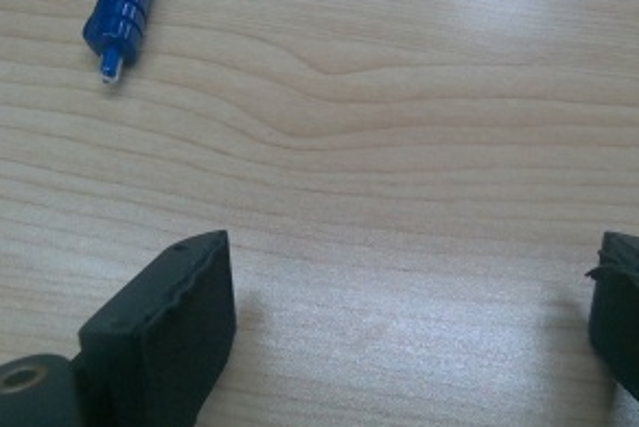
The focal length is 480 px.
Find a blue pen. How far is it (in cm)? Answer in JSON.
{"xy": [114, 25], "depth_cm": 13.7}
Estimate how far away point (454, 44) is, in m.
0.145
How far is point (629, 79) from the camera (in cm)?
13.8
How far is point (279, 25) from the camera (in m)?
0.150
